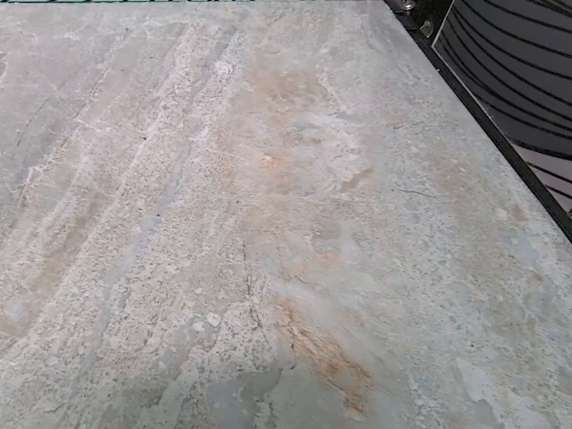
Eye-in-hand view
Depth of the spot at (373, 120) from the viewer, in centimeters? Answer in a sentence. The depth at the spot at (373, 120) is 31.7 cm.
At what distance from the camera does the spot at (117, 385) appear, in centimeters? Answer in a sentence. The distance between the lens and the spot at (117, 385) is 16.7 cm.
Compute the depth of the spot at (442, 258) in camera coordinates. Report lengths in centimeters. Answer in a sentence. The spot at (442, 258) lies at roughly 25.1 cm from the camera.
